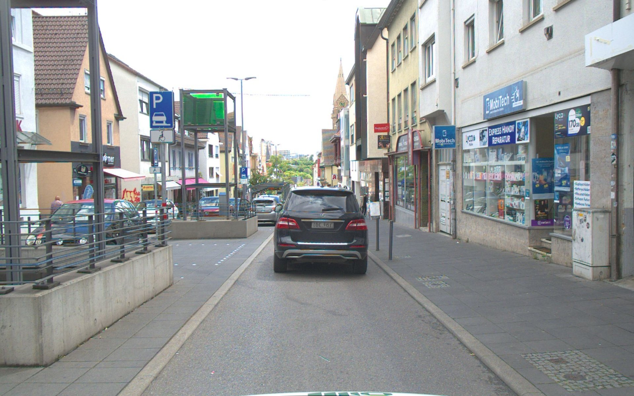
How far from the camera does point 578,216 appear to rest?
891 centimetres

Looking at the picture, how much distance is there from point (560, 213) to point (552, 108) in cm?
230

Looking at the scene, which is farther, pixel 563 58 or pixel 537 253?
pixel 537 253

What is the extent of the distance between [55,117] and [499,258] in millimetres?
24790

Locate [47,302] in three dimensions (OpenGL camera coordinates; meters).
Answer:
(-2.45, -0.91, -4.74)

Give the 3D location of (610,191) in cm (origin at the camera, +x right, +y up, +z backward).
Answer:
(466, 4, -863)

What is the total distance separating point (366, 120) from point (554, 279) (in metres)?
25.4

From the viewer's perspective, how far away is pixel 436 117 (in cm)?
1935

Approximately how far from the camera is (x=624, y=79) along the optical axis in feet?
26.5

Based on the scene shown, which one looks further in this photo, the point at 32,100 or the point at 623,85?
the point at 32,100

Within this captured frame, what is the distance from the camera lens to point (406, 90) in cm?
2510

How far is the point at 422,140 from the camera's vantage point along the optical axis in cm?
2033

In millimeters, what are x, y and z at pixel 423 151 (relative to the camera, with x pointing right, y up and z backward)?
(4152, 1683, -21938)

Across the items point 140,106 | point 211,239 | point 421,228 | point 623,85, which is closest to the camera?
point 623,85

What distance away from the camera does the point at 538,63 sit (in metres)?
11.0

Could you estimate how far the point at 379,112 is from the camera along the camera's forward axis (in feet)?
108

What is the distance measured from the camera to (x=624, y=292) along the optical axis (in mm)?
7481

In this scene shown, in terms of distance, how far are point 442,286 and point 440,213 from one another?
10.7 metres

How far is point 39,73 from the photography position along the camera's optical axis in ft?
94.3

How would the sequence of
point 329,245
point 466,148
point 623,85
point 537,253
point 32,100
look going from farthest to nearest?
point 32,100 > point 466,148 > point 537,253 > point 329,245 > point 623,85

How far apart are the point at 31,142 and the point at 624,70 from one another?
23.6 m

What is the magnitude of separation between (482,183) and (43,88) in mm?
23786

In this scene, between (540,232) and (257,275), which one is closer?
(257,275)
